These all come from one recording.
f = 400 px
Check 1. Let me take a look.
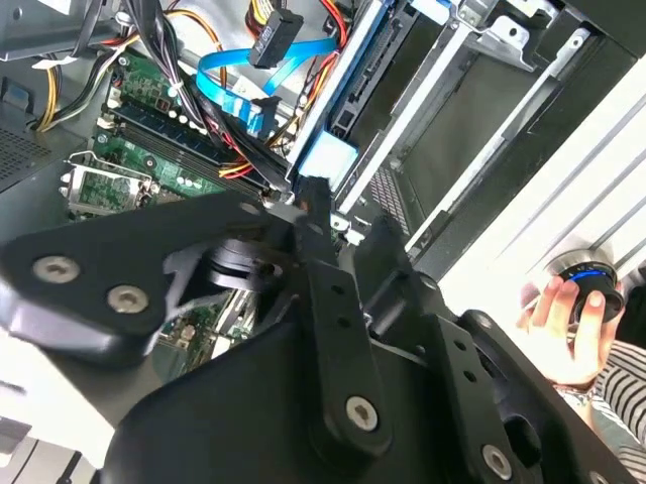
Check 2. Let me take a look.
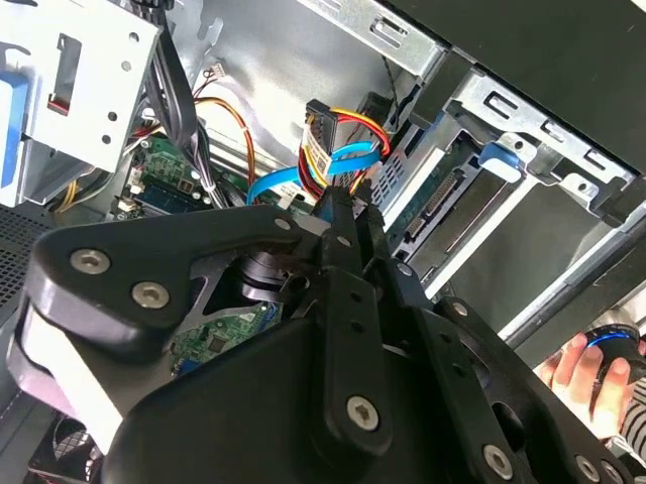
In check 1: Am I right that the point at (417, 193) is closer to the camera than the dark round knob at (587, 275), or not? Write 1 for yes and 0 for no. 1
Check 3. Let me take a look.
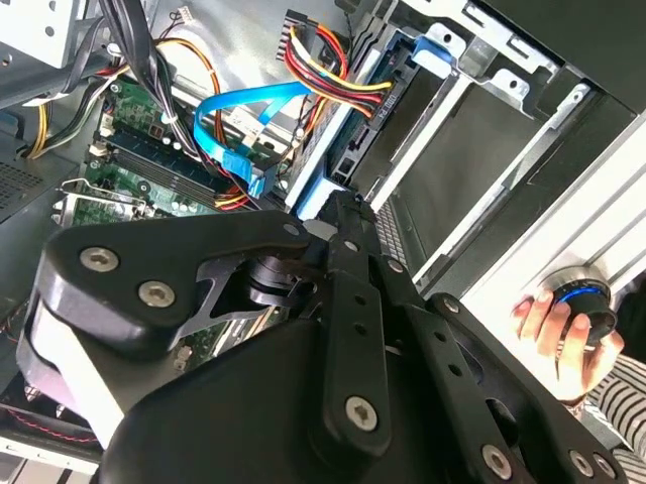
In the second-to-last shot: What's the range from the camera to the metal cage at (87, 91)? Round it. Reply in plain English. The metal cage at (87, 91) sits about 14 centimeters away.
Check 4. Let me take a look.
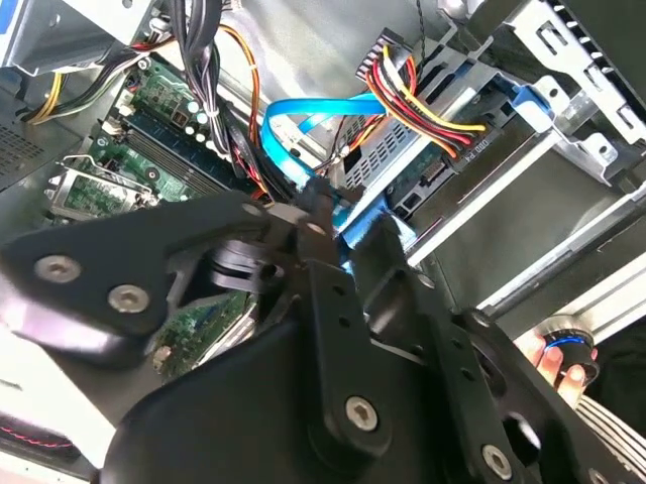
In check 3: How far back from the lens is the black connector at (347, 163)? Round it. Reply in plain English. It's 20 centimeters away.
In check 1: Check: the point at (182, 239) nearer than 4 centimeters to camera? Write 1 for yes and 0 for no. 0
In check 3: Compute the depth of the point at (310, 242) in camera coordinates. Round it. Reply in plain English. Somewhere near 12 centimeters.
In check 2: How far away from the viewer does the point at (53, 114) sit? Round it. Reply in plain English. It's about 15 centimeters away.
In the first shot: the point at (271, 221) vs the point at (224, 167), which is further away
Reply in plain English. I'd go with the point at (224, 167).
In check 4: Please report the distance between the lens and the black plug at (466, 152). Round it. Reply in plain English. It's roughly 16 centimeters from the lens.
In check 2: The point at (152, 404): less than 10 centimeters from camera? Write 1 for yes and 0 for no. 1
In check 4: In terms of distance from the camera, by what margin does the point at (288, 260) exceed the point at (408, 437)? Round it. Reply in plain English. 4 centimeters.
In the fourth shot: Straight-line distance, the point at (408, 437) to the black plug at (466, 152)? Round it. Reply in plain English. Around 13 centimeters.
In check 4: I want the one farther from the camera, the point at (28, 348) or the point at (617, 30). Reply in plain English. My answer is the point at (617, 30).
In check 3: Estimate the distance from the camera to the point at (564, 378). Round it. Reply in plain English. About 42 centimeters.
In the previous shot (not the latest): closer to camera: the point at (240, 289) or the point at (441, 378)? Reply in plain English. The point at (441, 378) is nearer.
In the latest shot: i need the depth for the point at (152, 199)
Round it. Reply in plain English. The point at (152, 199) sits about 34 centimeters away.
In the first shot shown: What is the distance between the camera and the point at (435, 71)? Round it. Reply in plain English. About 18 centimeters.
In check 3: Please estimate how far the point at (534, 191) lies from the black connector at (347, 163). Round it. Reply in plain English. Roughly 9 centimeters in a straight line.
